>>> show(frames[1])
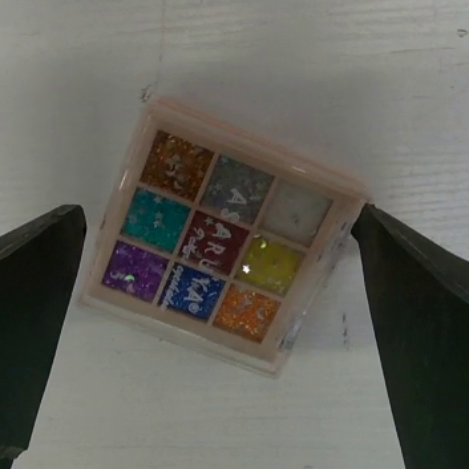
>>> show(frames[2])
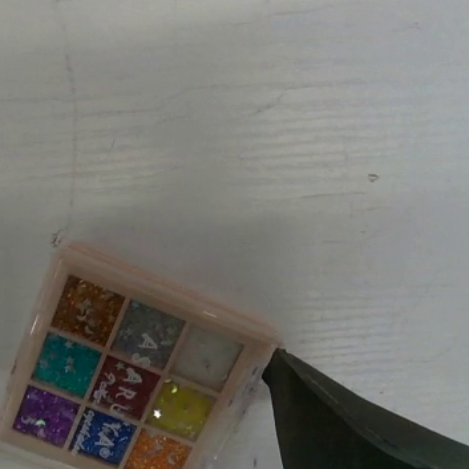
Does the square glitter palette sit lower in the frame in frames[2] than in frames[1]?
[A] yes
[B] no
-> [A] yes
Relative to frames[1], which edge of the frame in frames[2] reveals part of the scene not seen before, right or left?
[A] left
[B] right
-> [B] right
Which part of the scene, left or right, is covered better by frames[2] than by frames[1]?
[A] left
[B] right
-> [B] right
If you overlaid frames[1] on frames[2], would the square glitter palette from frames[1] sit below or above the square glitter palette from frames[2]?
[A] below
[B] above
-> [B] above
